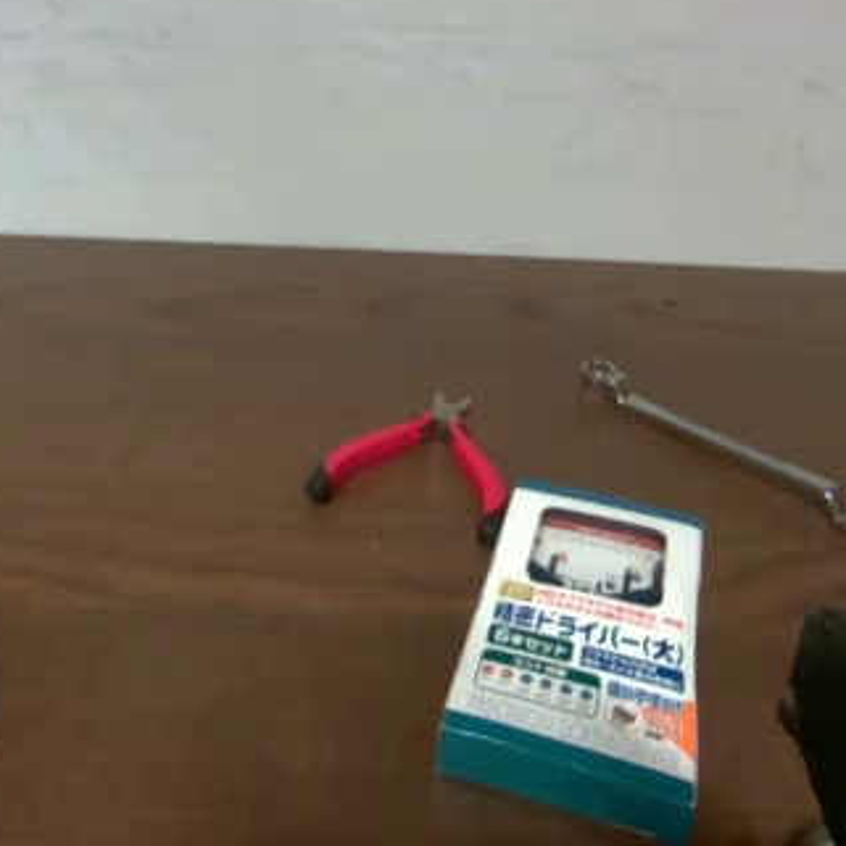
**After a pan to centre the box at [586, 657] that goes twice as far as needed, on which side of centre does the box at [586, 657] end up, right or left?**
left

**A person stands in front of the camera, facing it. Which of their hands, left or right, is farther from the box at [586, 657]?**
right

